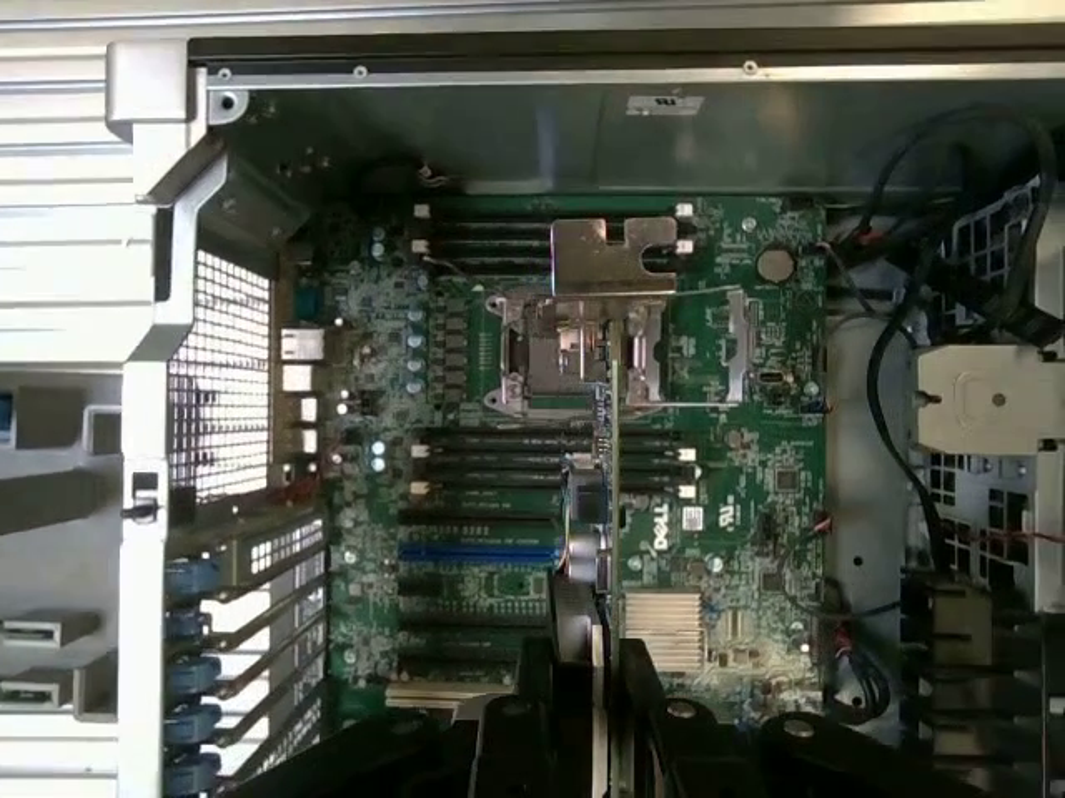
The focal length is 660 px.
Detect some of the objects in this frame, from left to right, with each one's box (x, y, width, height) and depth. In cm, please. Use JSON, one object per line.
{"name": "blue expansion slot", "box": [163, 703, 58, 42], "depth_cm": 25.1}
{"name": "blue expansion slot", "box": [165, 559, 56, 38], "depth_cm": 24.9}
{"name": "blue expansion slot", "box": [165, 608, 46, 32], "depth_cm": 25.1}
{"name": "blue expansion slot", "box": [166, 657, 55, 40], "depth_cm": 25.2}
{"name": "black memory slot", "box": [396, 574, 48, 24], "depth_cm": 38.3}
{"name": "blue expansion slot", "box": [398, 542, 163, 25], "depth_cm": 37.6}
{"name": "black memory slot", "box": [398, 612, 149, 20], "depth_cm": 38.3}
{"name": "black memory slot", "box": [398, 509, 158, 20], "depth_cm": 38.3}
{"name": "black memory slot", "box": [398, 645, 121, 25], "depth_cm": 38.3}
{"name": "black memory slot", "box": [414, 451, 148, 21], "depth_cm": 37.9}
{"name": "black memory slot", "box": [419, 424, 262, 18], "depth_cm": 37.8}
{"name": "black memory slot", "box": [429, 472, 133, 20], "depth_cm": 38.0}
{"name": "black cable", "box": [779, 534, 121, 89], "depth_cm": 36.9}
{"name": "black cable", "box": [825, 643, 67, 84], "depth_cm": 36.7}
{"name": "black cable", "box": [847, 105, 210, 221], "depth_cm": 28.9}
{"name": "black cable", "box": [865, 251, 85, 323], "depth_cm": 35.4}

